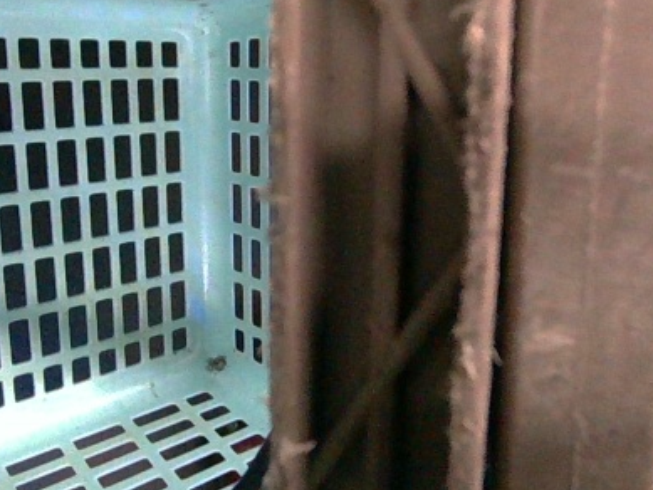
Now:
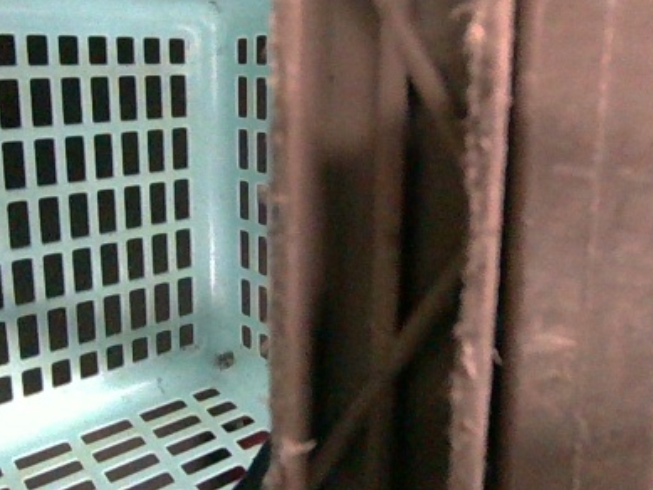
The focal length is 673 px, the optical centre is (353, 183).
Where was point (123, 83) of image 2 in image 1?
[115, 86]
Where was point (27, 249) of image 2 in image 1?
[19, 253]
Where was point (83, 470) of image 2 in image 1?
[75, 476]
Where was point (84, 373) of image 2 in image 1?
[76, 378]
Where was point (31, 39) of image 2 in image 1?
[22, 42]
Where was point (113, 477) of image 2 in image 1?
[106, 482]
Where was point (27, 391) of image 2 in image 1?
[19, 397]
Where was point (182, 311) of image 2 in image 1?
[174, 315]
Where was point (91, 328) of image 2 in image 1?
[83, 332]
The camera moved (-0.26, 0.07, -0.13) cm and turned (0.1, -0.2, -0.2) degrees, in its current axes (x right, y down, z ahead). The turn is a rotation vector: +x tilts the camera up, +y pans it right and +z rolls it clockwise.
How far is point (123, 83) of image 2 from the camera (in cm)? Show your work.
Same point in image 1: (115, 86)
Lens distortion: small
With the camera's turn undone = (115, 86) rotated by (-0.1, 0.2, 0.2) degrees = (118, 86)
Shift in x = 118 - 123 = -5 px, too small to triangulate
Depth ≈ 32.1 cm
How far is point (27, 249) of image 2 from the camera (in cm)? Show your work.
Same point in image 1: (19, 253)
Lens distortion: small
With the camera's turn undone = (19, 253) rotated by (-0.1, 0.2, 0.2) degrees = (22, 253)
Shift in x = 22 - 27 = -5 px, too small to triangulate
Depth ≈ 30.7 cm
